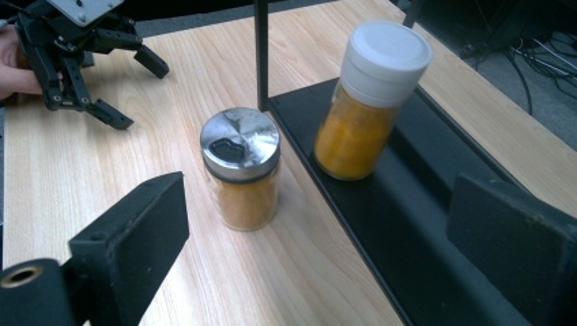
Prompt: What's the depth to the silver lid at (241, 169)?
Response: 189 mm.

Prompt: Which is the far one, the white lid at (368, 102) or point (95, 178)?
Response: Point (95, 178).

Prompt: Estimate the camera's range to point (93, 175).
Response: 287 mm.

